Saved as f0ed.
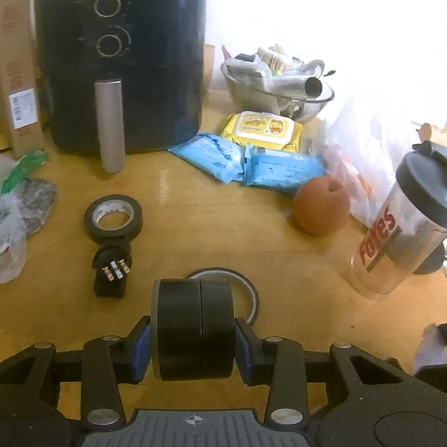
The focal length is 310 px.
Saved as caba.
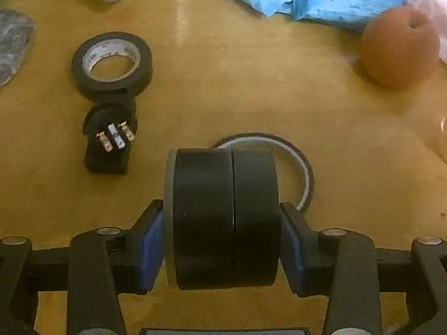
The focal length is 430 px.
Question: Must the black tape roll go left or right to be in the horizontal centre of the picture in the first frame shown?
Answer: right

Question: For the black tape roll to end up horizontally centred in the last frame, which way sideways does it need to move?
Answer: right

